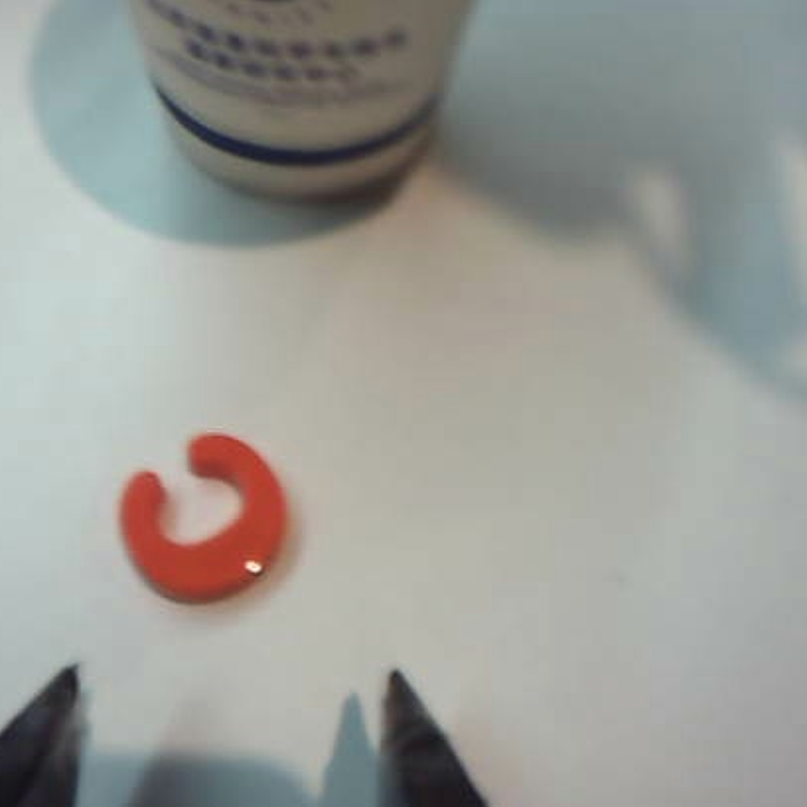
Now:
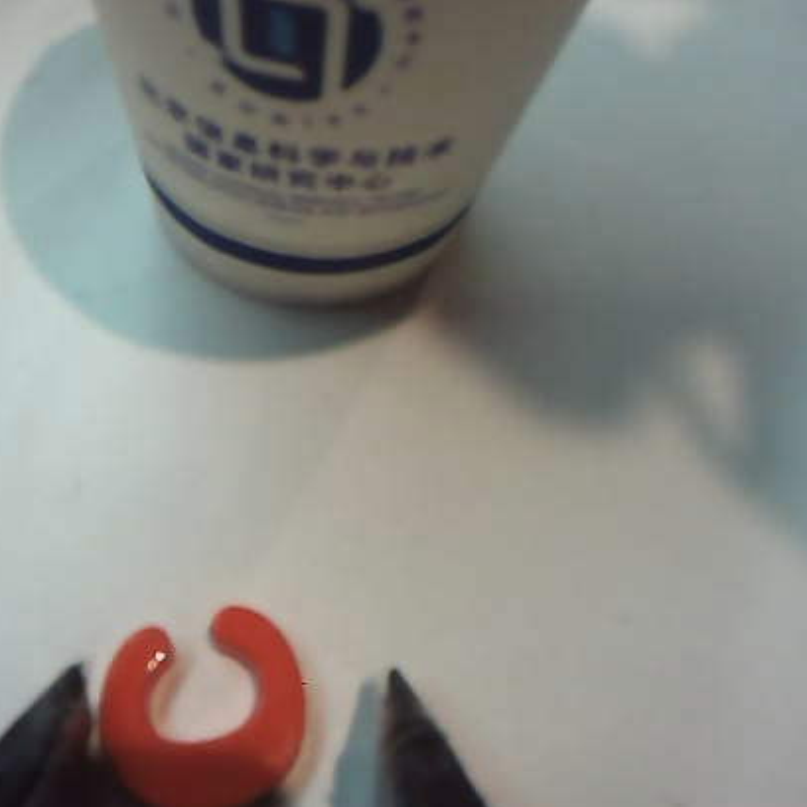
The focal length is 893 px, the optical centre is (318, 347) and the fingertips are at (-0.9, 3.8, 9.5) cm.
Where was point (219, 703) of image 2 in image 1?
[211, 512]
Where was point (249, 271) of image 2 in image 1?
[248, 168]
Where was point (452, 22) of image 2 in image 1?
out of view
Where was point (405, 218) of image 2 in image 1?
[375, 108]
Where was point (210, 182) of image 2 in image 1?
[209, 83]
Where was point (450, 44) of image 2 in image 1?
out of view
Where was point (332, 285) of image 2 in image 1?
[319, 177]
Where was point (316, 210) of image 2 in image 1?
[299, 102]
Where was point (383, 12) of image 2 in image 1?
out of view
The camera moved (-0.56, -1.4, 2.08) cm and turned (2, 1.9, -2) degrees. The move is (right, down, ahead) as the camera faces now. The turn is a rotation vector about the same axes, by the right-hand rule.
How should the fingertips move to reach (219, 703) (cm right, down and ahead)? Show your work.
Match in image 1: (211, 512)
Lens distortion: small
Corrected for the turn = (211, 512) rotated by (-2, -1.9, 2) degrees = (174, 541)
Parallax in y = 541 - 703 = -162 px
Pixels from centre = 541 - 347 = 194 px
Depth = (focal length * move down - pixels from centre * move ahead) / parallax = (893 * (-1.4) - 194 * 2.08) / (-162) = (-1250.2 - 403.52) / (-162) = -1653.72 / (-162) = 10.2 cm
Right of the camera = (x - centre x) * depth / focal length = (219 - 318) * 10.2 / 893 = -1.1 cm
Down from the camera = (y - centre y) * depth / focal length = (703 - 347) * 10.2 / 893 = 4.1 cm
Offset = (right, down, depth) - fingertips = (-1.1, 4.1, 10.2) - (-0.9, 3.8, 9.5) = (-0.2, 0.3, 0.7) cm
Between the fingers? yes
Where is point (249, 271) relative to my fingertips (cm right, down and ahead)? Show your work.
Match in image 1: (248, 168)
Lens distortion: small
Corrected for the turn = (248, 168) rotated by (-2, -1.9, 2) degrees = (224, 197)
Parallax in y = 197 - 271 = -74 px
Pixels from centre = 197 - 347 = -150 px
Depth = (focal length * move down - pixels from centre * move ahead) / parallax = (893 * (-1.4) - (-150) * 2.08) / (-74) = (-1250.2 - (-312)) / (-74) = -938.2 / (-74) = 12.7 cm
Right of the camera = (x - centre x) * depth / focal length = (249 - 318) * 12.7 / 893 = -1.0 cm
Down from the camera = (y - centre y) * depth / focal length = (271 - 347) * 12.7 / 893 = -1.1 cm
Offset = (right, down, depth) - fingertips = (-1.0, -1.1, 12.7) - (-0.9, 3.8, 9.5) = (-0.1, -4.9, 3.2) cm
Between the fingers? no
